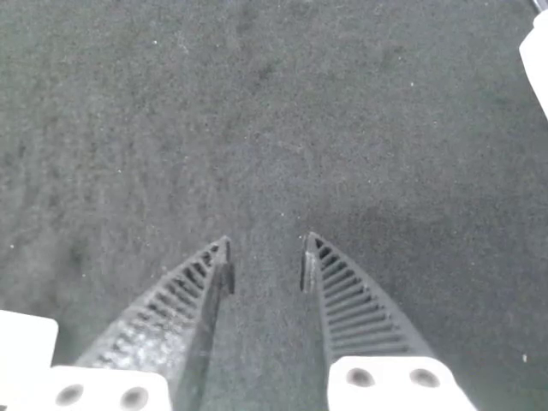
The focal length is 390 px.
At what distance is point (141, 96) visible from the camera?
0.605 ft

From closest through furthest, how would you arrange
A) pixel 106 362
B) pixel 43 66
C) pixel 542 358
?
pixel 106 362 < pixel 542 358 < pixel 43 66

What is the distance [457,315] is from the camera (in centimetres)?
14.7

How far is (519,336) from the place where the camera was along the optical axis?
14.3cm

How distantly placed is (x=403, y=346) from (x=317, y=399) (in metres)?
0.072

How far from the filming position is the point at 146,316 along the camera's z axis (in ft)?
0.288

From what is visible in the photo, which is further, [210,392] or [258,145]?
[258,145]

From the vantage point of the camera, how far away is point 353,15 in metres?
0.181

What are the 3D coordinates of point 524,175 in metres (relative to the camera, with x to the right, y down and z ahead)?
(0.102, -0.010, 0.156)

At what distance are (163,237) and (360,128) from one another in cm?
9.7

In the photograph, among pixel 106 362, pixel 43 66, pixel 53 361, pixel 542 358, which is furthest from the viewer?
pixel 43 66

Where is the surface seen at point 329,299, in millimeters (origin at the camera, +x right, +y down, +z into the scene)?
(16, 27, 105)

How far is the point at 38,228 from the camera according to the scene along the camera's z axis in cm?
17.5

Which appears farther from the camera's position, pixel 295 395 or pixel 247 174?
pixel 247 174

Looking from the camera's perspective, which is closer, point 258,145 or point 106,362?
point 106,362

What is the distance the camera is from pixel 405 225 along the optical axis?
157 mm

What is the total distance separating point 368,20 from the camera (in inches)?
7.07

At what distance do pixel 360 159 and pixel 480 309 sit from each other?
7.3 cm

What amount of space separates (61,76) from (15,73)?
0.084 ft

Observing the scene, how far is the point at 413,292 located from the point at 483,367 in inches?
1.37

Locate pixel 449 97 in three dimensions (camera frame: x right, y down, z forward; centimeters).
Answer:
(7.7, -4.4, 16.7)

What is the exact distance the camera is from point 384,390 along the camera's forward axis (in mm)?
77
